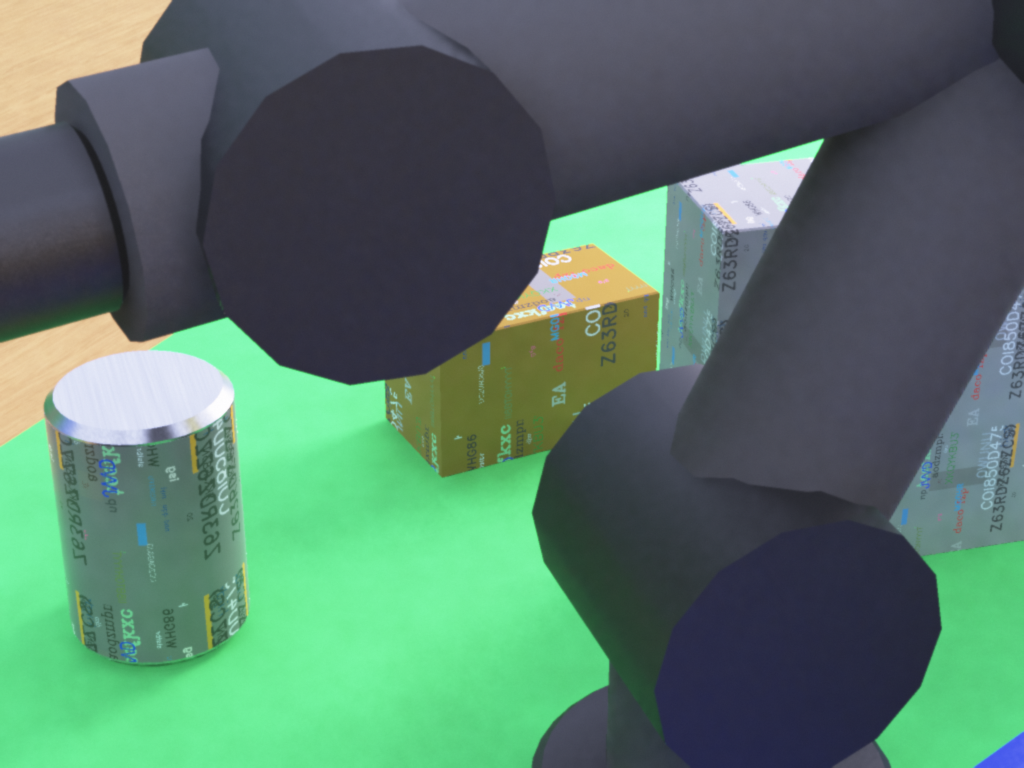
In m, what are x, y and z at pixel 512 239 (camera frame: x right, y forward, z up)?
(0.000, 0.527, 0.040)

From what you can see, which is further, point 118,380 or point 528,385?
point 528,385

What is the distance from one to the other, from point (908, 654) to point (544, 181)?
19.6cm

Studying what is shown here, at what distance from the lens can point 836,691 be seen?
596 mm

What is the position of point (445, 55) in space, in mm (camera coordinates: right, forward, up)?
(-17, 496, 85)

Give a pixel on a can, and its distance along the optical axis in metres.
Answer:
(149, 506), 0.739 metres

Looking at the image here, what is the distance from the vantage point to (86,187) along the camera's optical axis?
1.648ft

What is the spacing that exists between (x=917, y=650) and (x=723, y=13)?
21.1 cm

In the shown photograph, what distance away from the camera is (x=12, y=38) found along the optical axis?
14.079 ft

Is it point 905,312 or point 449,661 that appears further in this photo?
point 449,661

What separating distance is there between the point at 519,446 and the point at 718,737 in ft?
1.144

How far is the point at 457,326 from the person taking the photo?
0.534 metres

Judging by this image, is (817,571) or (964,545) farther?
(964,545)

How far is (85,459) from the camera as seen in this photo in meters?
0.732

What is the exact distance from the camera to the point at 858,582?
1.899 ft

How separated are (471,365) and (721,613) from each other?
0.342m

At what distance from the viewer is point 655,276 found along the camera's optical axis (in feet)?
3.639

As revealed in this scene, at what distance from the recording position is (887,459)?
22.90 inches
